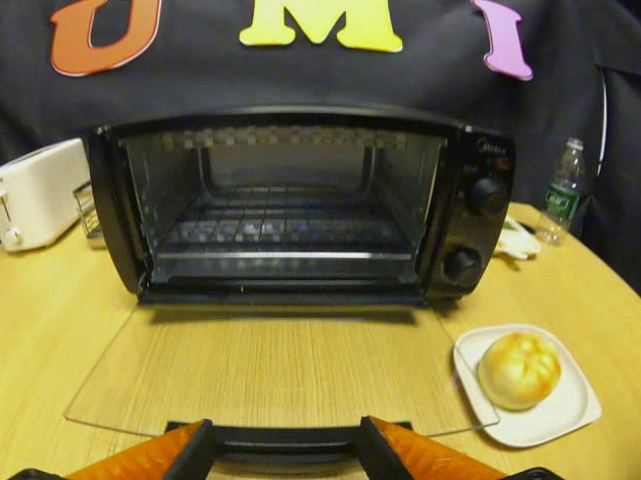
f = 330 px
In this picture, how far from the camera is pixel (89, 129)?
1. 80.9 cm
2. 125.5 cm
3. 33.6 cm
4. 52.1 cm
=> 4. 52.1 cm
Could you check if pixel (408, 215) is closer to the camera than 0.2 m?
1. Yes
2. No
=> 2. No
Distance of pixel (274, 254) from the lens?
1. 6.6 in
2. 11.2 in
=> 2. 11.2 in
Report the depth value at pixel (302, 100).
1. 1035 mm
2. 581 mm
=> 2. 581 mm
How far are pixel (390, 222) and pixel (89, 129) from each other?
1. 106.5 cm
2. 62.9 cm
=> 2. 62.9 cm
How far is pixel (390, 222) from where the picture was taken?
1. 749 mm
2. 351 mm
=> 2. 351 mm
